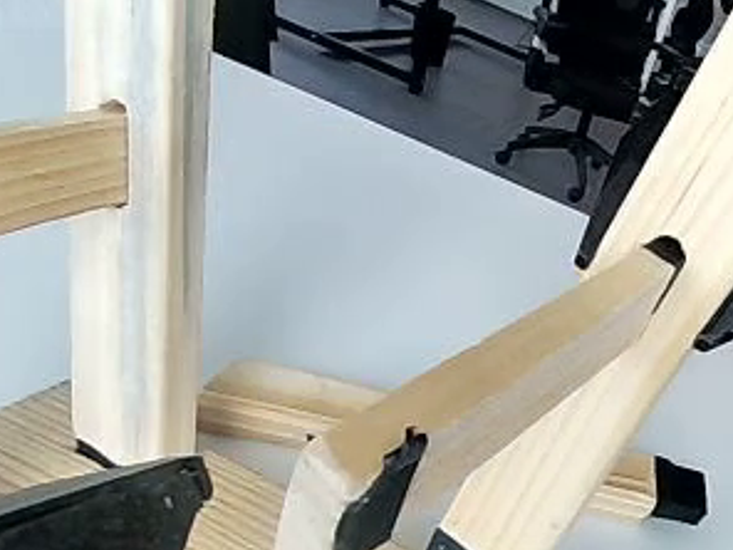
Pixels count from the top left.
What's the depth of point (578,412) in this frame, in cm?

20.1 cm

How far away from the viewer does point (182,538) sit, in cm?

9.2 cm

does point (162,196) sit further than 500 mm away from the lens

no

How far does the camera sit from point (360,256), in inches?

20.8 in

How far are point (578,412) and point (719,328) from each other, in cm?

4.6 cm

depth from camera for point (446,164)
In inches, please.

28.9 in

